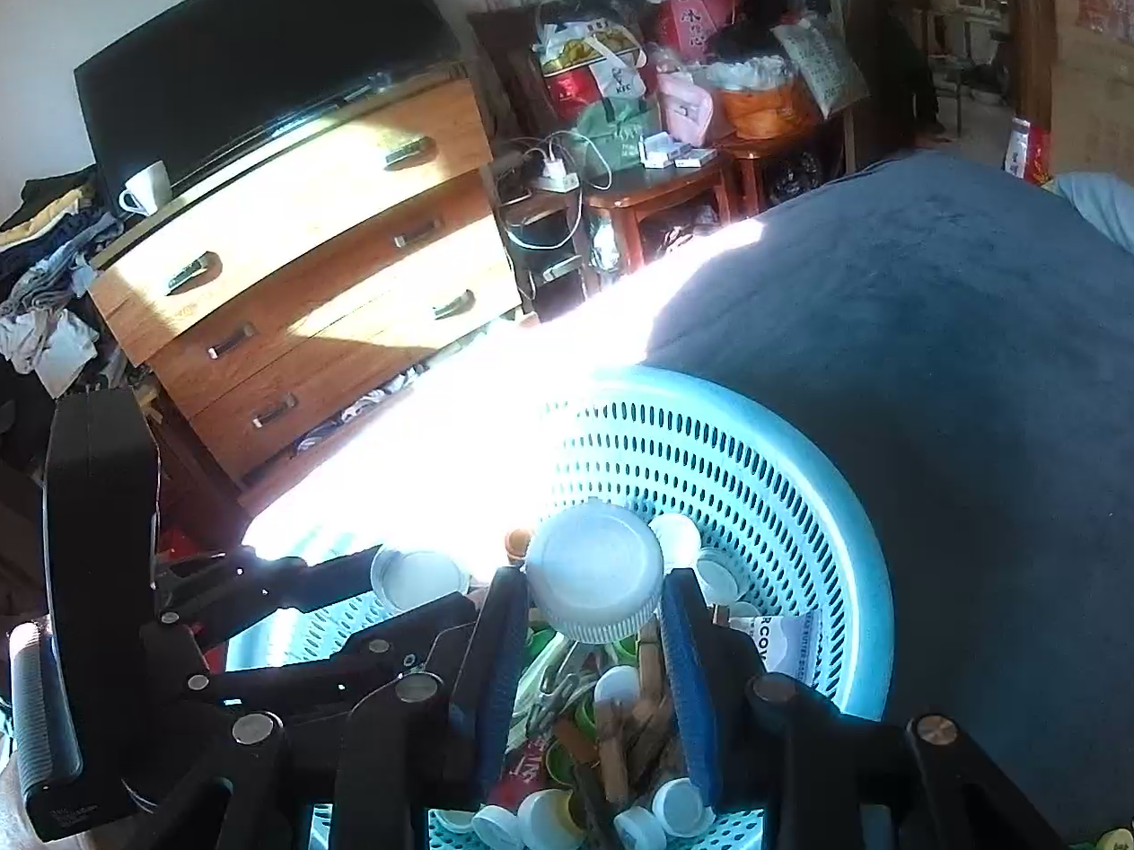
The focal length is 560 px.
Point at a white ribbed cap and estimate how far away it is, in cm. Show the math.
Location: (595, 571)
Edges: (577, 505), (616, 640)
Apparent span = √((616 − 577)² + (640 − 505)²) = 141 px
True span ≈ 3.4 cm
Distance = focal length × true span / apparent span = 560 × 3.4 / 141 = 13.5 cm
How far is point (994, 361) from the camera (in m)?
0.463
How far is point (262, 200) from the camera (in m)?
0.792
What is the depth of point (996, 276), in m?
0.563
